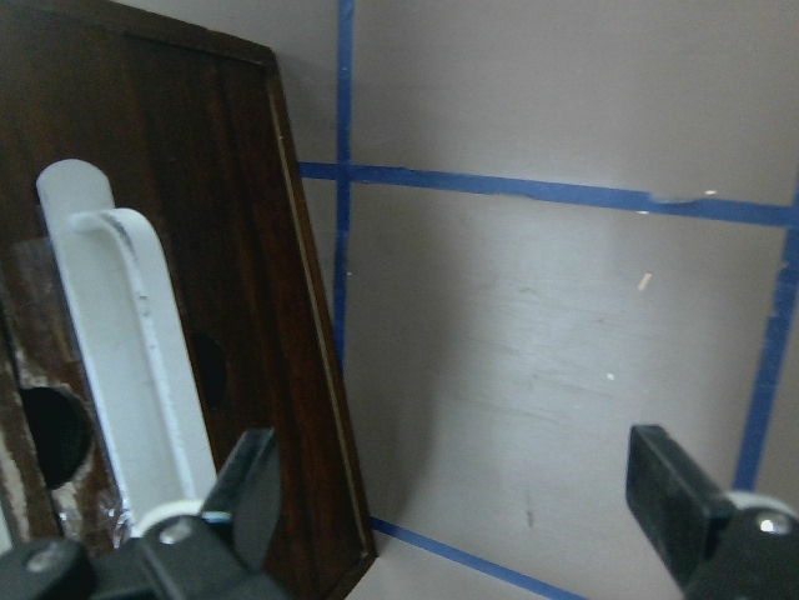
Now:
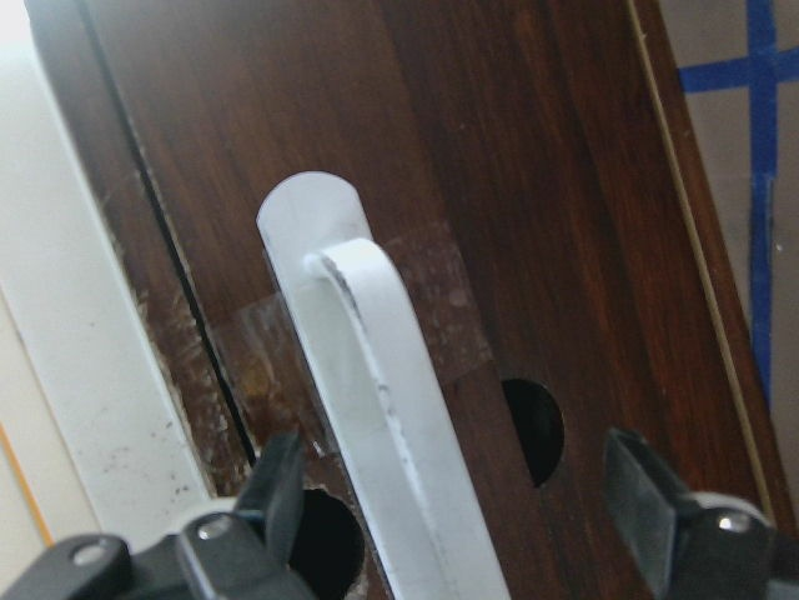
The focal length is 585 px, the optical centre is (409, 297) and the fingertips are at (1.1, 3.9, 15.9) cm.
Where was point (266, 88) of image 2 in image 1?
[49, 96]
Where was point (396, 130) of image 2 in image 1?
[133, 149]
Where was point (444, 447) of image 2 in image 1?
[178, 343]
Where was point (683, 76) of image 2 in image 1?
[301, 167]
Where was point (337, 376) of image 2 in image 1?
[88, 302]
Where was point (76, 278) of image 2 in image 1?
out of view
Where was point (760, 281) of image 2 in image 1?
[339, 295]
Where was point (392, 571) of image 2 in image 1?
[115, 451]
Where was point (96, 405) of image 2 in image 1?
out of view
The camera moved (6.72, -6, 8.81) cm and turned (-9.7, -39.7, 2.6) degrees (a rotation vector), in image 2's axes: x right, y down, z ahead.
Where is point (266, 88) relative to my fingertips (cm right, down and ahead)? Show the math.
Match in image 1: (49, 96)
Lens distortion: small
Corrected for the turn = (49, 96) rotated by (9.7, 39.7, -2.6) degrees = (475, 22)
Parallax in x = 475 − 266 = 209 px
Pixels from centre = 475 − 409 = 66 px
Depth = (focal length × move right − pixels from centre × move ahead) / parallax = (585 × 6.72 − 66 × 8.81) / 209 = (3931.2 − 581.46) / 209 = 3349.74 / 209 = 16.0 cm
Right of the camera = (x − centre x) × depth / focal length = (266 − 409) × 16.0 / 585 = -3.9 cm
Down from the camera = (y − centre y) × depth / focal length = (88 − 297) × 16.0 / 585 = -5.7 cm
Offset = (right, down, depth) − fingertips = (-3.9, -5.7, 16.0) − (1.1, 3.9, 15.9) = (-5.0, -9.6, 0.1) cm
Between the fingers? no
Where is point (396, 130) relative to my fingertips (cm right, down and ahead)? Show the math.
Match in image 1: (133, 149)
Lens distortion: small
Corrected for the turn = (133, 149) rotated by (9.7, 39.7, -2.6) degrees = (549, 53)
Parallax in x = 549 − 396 = 153 px
Pixels from centre = 549 − 409 = 140 px
Depth = (focal length × move right − pixels from centre × move ahead) / parallax = (585 × 6.72 − 140 × 8.81) / 153 = (3931.2 − 1233.4) / 153 = 2697.8 / 153 = 17.6 cm
Right of the camera = (x − centre x) × depth / focal length = (396 − 409) × 17.6 / 585 = -0.4 cm
Down from the camera = (y − centre y) × depth / focal length = (130 − 297) × 17.6 / 585 = -5.0 cm
Offset = (right, down, depth) − fingertips = (-0.4, -5.0, 17.6) − (1.1, 3.9, 15.9) = (-1.5, -8.9, 1.7) cm
Between the fingers? no
